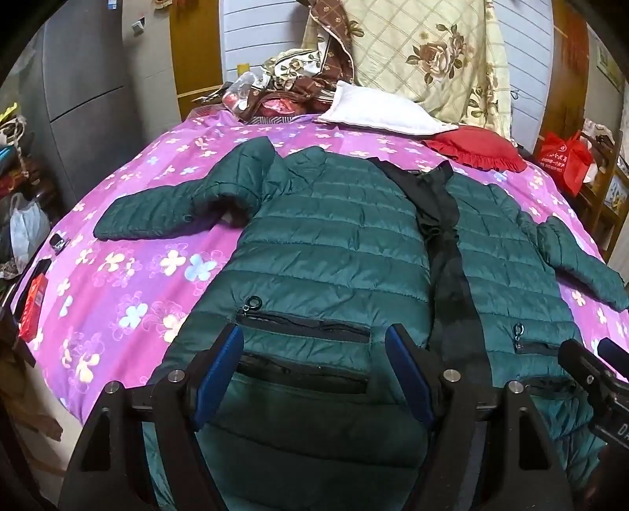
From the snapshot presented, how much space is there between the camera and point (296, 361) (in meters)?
0.168

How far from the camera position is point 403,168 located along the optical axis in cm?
47.0

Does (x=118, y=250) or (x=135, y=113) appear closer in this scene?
(x=118, y=250)

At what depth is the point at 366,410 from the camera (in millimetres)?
133

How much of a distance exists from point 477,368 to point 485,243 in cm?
19.1

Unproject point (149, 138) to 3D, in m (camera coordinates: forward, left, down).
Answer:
(1.257, 1.183, -0.896)

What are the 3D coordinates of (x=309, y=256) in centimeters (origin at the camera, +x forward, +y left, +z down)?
(23.9, 0.6, -0.7)

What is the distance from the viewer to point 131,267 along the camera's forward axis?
0.268 m

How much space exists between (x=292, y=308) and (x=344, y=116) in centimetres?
65.7

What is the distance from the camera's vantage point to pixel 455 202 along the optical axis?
13.20 inches

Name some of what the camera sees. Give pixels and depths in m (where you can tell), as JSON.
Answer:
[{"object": "grey cabinet", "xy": [79, 79]}, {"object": "white pillow", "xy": [381, 110], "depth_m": 0.626}, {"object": "dark green quilted puffer jacket", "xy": [338, 244], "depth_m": 0.254}, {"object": "red frilled cushion", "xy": [480, 151], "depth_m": 0.517}, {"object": "red bag", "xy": [566, 157]}, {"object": "pink-purple flowered bedspread", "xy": [130, 283], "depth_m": 0.249}]

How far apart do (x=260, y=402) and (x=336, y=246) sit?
168mm

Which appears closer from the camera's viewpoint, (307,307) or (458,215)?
(307,307)

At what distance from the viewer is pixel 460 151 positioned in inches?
21.09

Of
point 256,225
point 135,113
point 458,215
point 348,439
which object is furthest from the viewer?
point 135,113

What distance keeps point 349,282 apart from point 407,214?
15.2cm

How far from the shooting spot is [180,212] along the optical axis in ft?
0.967

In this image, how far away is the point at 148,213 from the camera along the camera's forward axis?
0.317 meters
